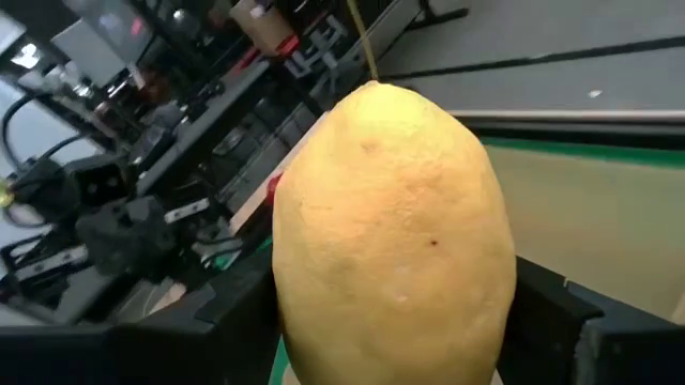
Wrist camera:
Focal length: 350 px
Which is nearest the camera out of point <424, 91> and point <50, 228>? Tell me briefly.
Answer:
point <50, 228>
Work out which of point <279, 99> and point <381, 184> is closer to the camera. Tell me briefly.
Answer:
It's point <381, 184>.
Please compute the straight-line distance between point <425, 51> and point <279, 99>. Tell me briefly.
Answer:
Somewhere around 1.38 meters.
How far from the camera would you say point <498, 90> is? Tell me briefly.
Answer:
Depth: 1.90 meters.
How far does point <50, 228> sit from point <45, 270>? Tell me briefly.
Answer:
Roughly 0.06 meters.
